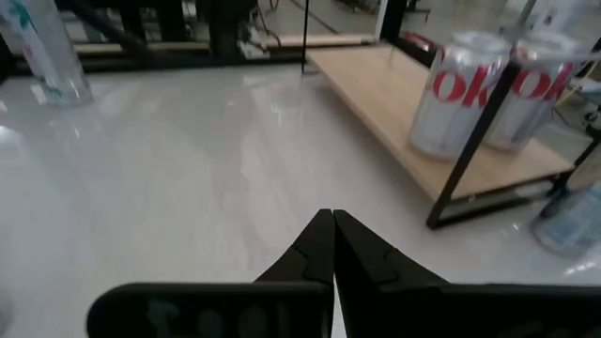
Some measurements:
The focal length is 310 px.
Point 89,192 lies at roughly 32.4 cm from the camera.
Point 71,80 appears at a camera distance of 41.5 cm.
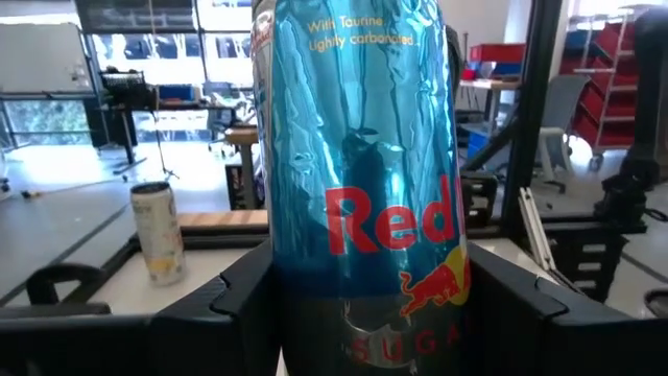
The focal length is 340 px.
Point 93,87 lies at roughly 354.9 cm from the camera.
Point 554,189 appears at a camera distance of 316.6 cm.
